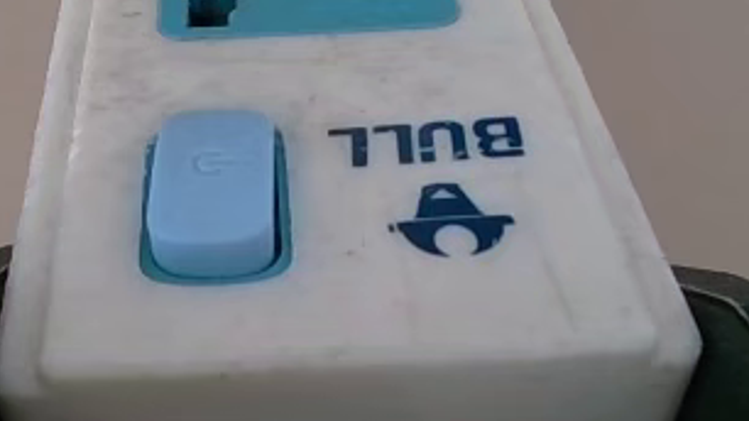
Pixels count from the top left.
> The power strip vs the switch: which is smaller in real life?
switch
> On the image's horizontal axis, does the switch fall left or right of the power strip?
left
